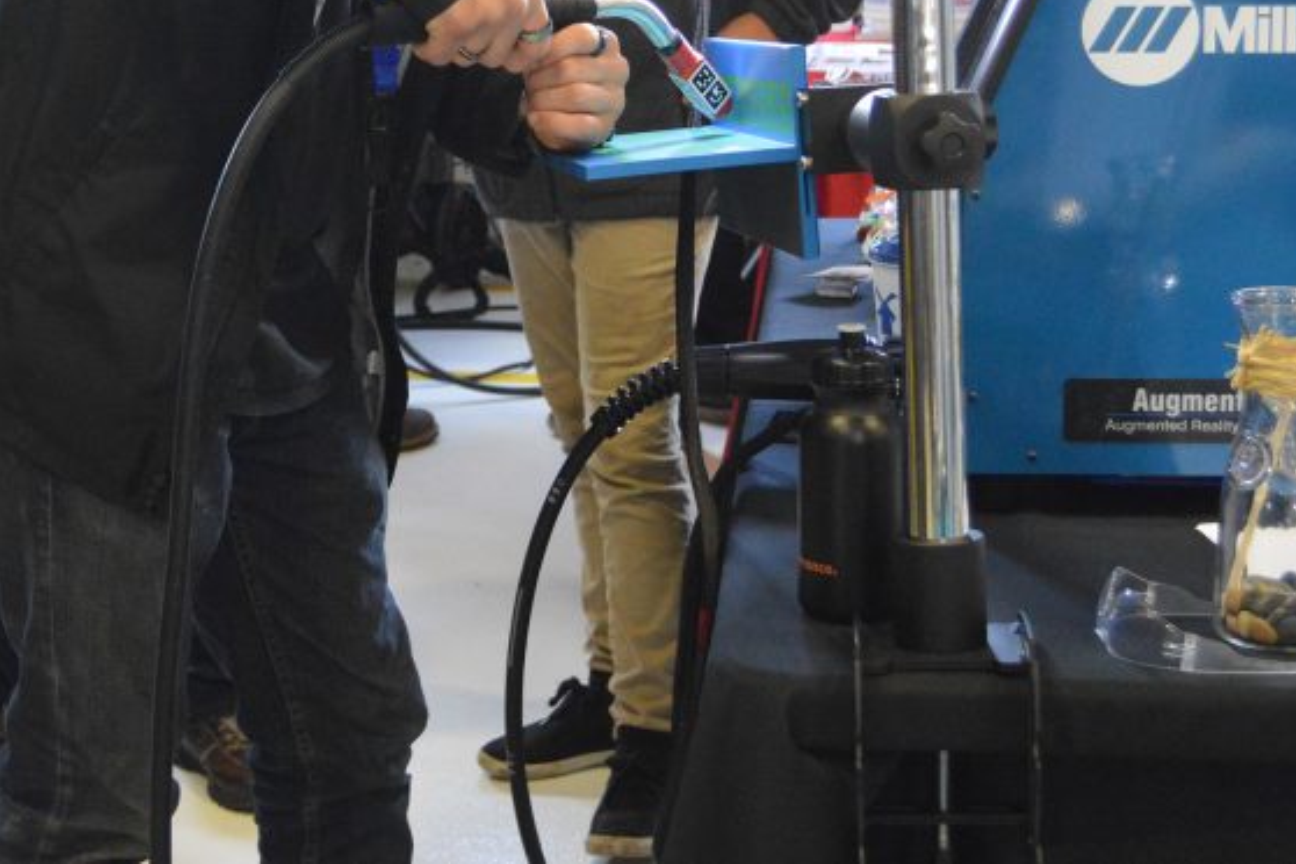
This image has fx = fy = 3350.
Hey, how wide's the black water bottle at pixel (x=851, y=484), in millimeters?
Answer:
62 mm
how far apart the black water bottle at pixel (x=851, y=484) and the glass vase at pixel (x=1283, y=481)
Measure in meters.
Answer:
0.270 m
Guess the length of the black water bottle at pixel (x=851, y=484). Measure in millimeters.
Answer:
187 mm
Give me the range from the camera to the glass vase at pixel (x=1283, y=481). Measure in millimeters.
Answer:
2109 mm
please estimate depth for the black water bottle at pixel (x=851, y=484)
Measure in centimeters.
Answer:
211.9 cm
